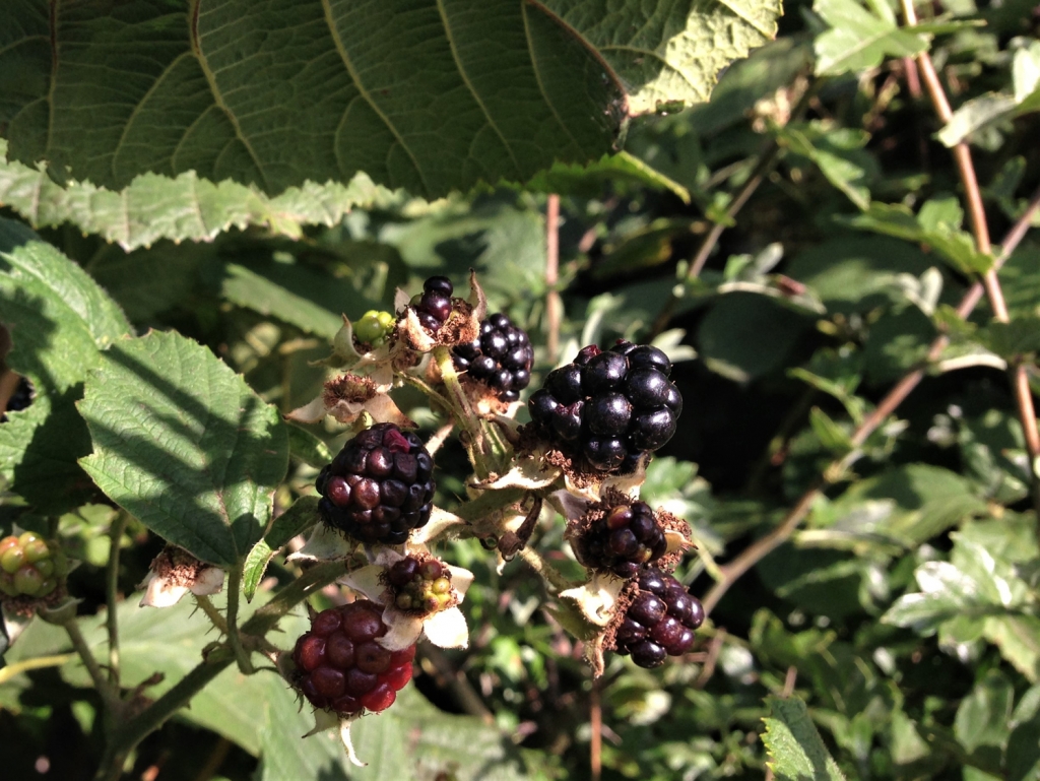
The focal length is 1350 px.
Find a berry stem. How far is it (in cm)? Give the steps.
Position in the image: (114, 593)
Edge pixels: (116, 689), (122, 510)
Apparent size = sqrt((122 - 116)**2 + (689 - 510)**2) = 179 px
True size ~ 2.7 cm
Depth = focal length * true size / apparent size = 1350 * 2.7 / 179 = 20.4 cm
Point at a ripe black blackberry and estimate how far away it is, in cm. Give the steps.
Position in the image: (608, 405)
Edge pixels: (534, 422), (678, 390)
Apparent size = sqrt((678 - 534)**2 + (422 - 390)**2) = 148 px
True size ~ 1.9 cm
Depth = focal length * true size / apparent size = 1350 * 1.9 / 148 = 17.3 cm
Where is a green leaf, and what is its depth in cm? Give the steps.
Position in the image: (184, 444)
Edge pixels: (114, 346), (255, 541)
Apparent size = sqrt((255 - 114)**2 + (541 - 346)**2) = 241 px
True size ~ 3.4 cm
Depth = focal length * true size / apparent size = 1350 * 3.4 / 241 = 19.0 cm
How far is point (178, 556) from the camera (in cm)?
18.2
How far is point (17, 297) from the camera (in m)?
0.200
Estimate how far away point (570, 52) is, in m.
0.209
